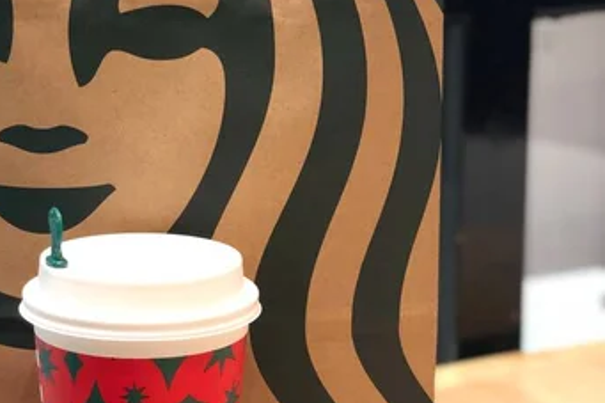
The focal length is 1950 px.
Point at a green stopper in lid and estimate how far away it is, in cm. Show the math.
Position in the image: (55, 240)
Edge pixels: (54, 206), (57, 267)
Span in pixels = √((57 - 54)² + (267 - 206)²) = 61 px
Actual span ≈ 2.4 cm
Distance from the camera = focal length × actual span / span in pixels = 1950 × 2.4 / 61 = 76.7 cm
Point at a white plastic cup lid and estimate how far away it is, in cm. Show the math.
Position in the image: (141, 290)
Edge pixels: (23, 292), (256, 288)
Span in pixels = √((256 - 23)² + (292 - 288)²) = 233 px
Actual span ≈ 8.9 cm
Distance from the camera = focal length × actual span / span in pixels = 1950 × 8.9 / 233 = 74.5 cm
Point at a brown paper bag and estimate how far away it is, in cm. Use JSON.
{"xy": [208, 144], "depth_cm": 82.6}
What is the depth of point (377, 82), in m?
0.84
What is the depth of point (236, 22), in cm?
82.4
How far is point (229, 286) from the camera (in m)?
0.76
